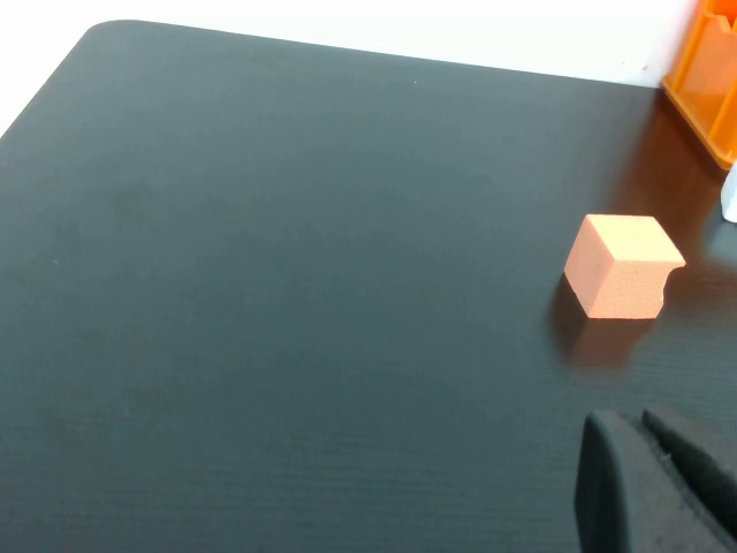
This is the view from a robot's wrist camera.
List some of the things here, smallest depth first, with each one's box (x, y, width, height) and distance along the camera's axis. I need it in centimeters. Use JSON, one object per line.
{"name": "orange foam block", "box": [564, 214, 121, 105], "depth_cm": 32.1}
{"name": "white plastic object", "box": [721, 164, 16, 58], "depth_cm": 43.4}
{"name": "orange plastic bin", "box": [663, 0, 74, 169], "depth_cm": 51.8}

